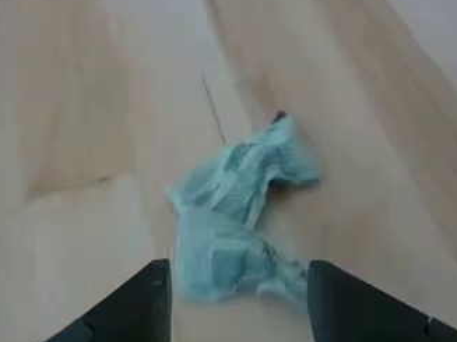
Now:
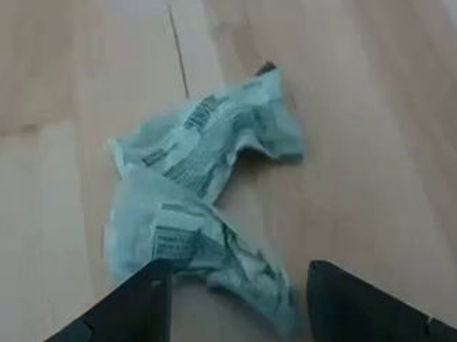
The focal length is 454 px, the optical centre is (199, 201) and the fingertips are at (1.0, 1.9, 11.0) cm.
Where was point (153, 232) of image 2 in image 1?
[211, 256]
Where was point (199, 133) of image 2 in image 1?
[235, 173]
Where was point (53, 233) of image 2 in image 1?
[131, 262]
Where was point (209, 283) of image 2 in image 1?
[259, 291]
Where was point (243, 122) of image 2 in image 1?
[269, 159]
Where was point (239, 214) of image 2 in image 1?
[275, 233]
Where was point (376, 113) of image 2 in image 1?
[376, 140]
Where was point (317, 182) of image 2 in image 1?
[334, 201]
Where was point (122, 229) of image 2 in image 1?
[186, 256]
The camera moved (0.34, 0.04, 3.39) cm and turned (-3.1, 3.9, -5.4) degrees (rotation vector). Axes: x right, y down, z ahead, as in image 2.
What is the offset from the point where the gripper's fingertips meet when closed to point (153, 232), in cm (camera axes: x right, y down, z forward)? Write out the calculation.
Match in image 1: (211, 256)
Lens distortion: small
Without the rotation = (211, 256) rotated by (3.1, -3.9, 5.4) degrees = (176, 231)
Shift in x = 176 - 153 = 23 px
Pixels from centre = 176 - 199 = -23 px
Depth = (focal length * move right - pixels from centre * move ahead) / shift = (454 * 0.34 - (-23) * 3.39) / 23 = (154.36 - (-77.97)) / 23 = 232.33 / 23 = 10.1 cm
Right of the camera = (x - centre x) * depth / focal length = (153 - 199) * 10.1 / 454 = -1.0 cm
Down from the camera = (y - centre y) * depth / focal length = (232 - 201) * 10.1 / 454 = 0.7 cm
From the fingertips = (right, down, depth) - fingertips = (-1.0, 0.7, 10.1) - (1.0, 1.9, 11.0) = (-2.0, -1.2, -0.9) cm
If I closed now, would that point be between the fingertips? maybe
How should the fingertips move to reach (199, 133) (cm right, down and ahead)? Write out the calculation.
Match in image 1: (235, 173)
Lens distortion: small
Without the rotation = (235, 173) rotated by (3.1, -3.9, 5.4) degrees = (208, 150)
Shift in y = 150 - 133 = 17 px
Pixels from centre = 150 - 201 = -51 px
Depth = (focal length * move down - pixels from centre * move ahead) / shift = (454 * 0.04 - (-51) * 3.39) / 17 = (18.16 - (-172.89)) / 17 = 191.05 / 17 = 11.2 cm
Right of the camera = (x - centre x) * depth / focal length = (199 - 199) * 11.2 / 454 = 0.0 cm
Down from the camera = (y - centre y) * depth / focal length = (133 - 201) * 11.2 / 454 = -1.7 cm
From the fingertips = (right, down, depth) - fingertips = (0.0, -1.7, 11.2) - (1.0, 1.9, 11.0) = (-1.0, -3.6, 0.2) cm
If I closed now, would that point be between the fingertips? no
